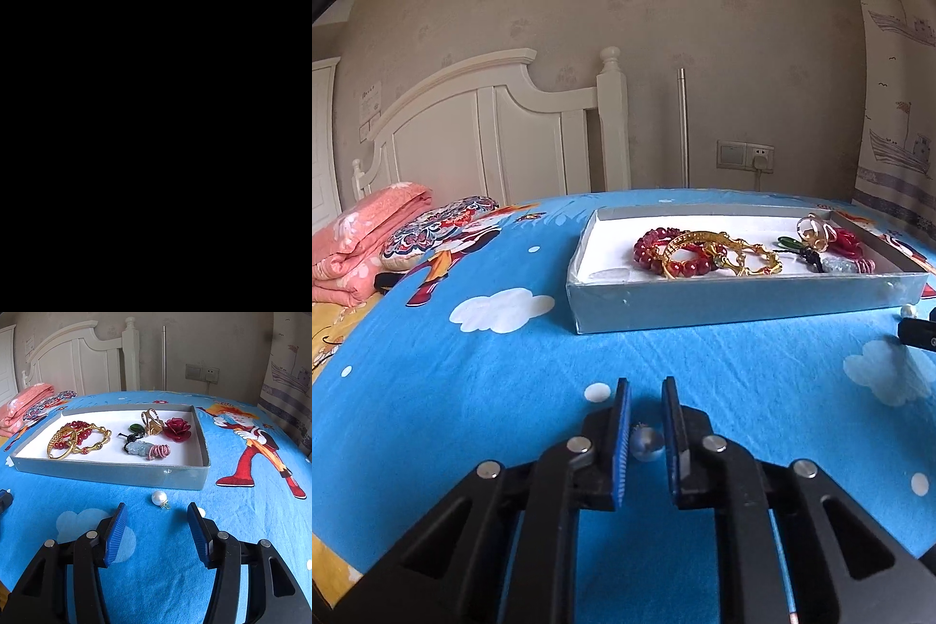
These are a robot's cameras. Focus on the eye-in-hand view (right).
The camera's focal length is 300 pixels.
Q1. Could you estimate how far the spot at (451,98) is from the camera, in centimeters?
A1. The depth is 74 centimeters.

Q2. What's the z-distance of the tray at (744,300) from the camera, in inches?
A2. The depth is 6 inches.

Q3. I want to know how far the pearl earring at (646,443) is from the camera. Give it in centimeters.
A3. Maybe 10 centimeters.

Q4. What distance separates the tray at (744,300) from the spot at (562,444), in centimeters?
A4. Just about 13 centimeters.

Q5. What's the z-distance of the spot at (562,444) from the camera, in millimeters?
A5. Approximately 76 millimeters.

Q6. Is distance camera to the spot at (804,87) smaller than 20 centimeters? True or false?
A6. false

